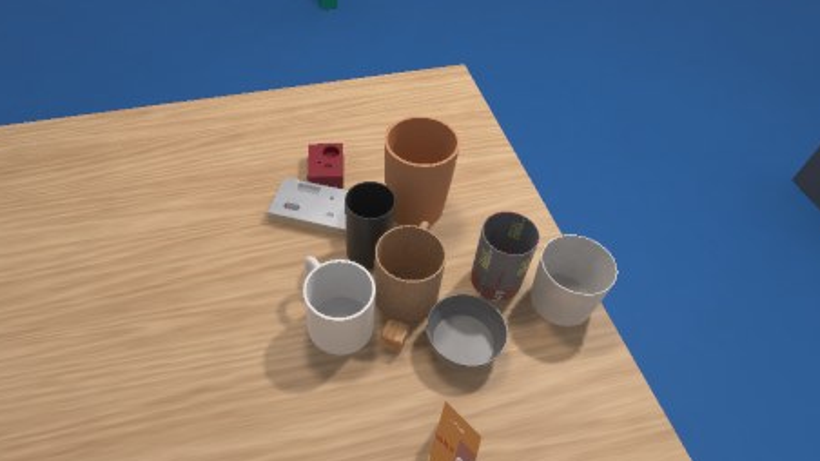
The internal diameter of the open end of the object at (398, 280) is 80 millimeters.
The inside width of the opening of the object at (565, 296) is 86 millimeters.
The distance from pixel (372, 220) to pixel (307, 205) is 159 millimeters.
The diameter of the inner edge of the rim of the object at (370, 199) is 61 millimeters.
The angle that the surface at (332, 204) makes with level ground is 0 degrees.
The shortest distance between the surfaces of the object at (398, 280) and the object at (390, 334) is 13 millimeters.
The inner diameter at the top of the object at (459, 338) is 93 millimeters.
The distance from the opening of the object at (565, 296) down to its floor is 78 millimeters.
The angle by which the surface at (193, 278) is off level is 0 degrees.
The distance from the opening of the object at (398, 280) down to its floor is 89 millimeters.
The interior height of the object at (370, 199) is 101 millimeters.
